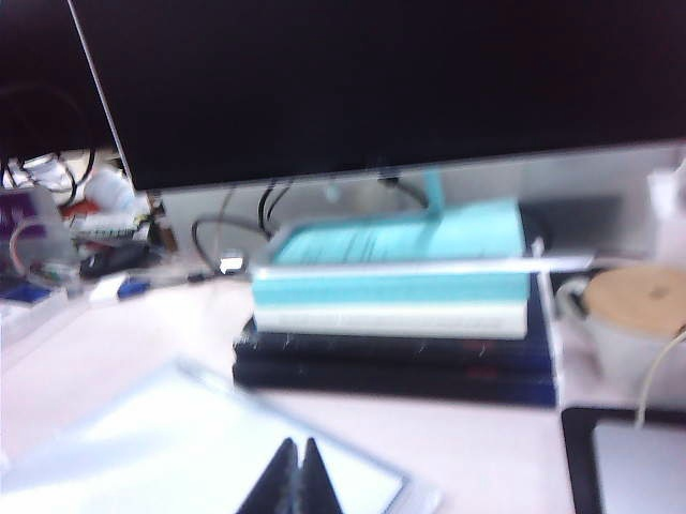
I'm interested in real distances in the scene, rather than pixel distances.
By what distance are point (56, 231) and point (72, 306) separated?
0.519 feet

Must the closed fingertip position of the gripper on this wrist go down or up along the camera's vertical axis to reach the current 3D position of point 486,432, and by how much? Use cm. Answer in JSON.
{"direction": "down", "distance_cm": 10.0}

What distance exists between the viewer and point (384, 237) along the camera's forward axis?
51.4 cm

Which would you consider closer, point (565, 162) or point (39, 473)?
point (39, 473)

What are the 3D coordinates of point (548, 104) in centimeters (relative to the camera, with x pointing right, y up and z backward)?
(16.3, 12.4, -40.1)

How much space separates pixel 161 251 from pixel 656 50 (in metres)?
0.72

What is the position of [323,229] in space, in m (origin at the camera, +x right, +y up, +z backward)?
(-0.030, 0.030, -0.560)

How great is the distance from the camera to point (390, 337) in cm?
43.4

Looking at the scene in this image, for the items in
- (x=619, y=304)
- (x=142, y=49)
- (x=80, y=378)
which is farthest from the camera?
(x=80, y=378)

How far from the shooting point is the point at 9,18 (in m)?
0.73

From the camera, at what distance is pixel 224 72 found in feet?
1.47

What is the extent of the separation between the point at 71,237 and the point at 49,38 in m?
0.31

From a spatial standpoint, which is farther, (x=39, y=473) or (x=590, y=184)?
(x=590, y=184)

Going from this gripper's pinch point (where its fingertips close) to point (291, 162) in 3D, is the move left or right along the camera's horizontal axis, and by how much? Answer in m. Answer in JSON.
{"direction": "left", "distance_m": 0.047}

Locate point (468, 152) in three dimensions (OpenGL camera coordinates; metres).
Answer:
(0.106, 0.091, -0.432)

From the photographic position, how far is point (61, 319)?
67.9 centimetres

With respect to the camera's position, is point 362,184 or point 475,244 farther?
point 362,184

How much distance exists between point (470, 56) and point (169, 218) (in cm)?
51.6

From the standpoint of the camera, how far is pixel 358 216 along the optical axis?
588 millimetres

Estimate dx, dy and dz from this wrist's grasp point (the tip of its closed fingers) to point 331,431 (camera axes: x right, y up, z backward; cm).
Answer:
(-0.5, -10.8, -30.9)

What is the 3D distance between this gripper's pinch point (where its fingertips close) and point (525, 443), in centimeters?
31.9

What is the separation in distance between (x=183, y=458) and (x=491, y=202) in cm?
40.7

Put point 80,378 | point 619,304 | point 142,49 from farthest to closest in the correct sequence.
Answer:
point 80,378, point 142,49, point 619,304

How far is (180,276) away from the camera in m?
0.74

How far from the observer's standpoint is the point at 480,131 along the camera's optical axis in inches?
16.62

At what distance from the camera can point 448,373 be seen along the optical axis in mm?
409

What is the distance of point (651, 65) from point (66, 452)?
577 millimetres
